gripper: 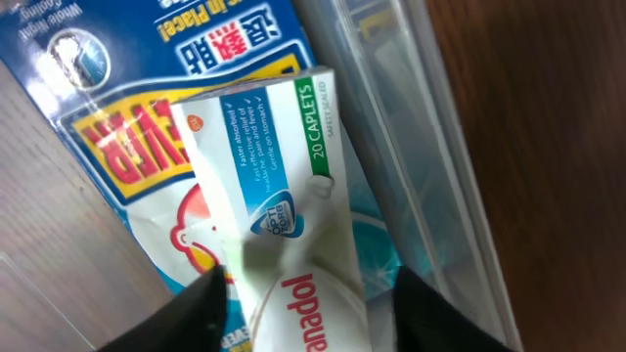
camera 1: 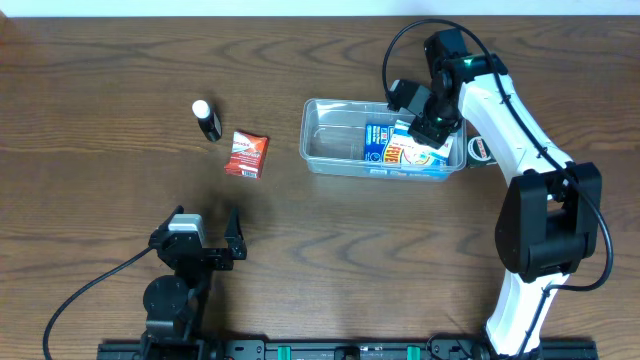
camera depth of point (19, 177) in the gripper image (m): 0.155
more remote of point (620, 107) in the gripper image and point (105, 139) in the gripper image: point (620, 107) in the gripper image
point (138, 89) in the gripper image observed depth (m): 0.111
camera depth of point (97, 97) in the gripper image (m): 0.111
